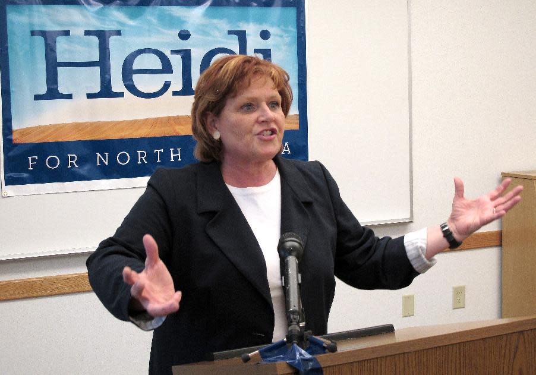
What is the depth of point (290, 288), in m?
1.286
